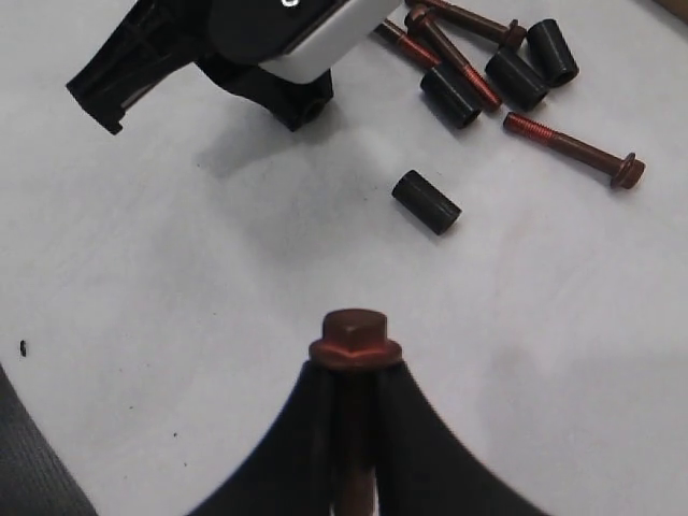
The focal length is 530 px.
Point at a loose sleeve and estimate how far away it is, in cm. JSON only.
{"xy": [426, 201], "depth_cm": 26.4}
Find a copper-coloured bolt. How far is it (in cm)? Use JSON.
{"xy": [356, 335], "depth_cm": 10.3}
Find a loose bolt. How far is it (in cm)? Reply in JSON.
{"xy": [576, 151], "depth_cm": 27.9}
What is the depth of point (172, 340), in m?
0.262
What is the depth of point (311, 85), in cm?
27.1
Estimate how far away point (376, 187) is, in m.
0.284
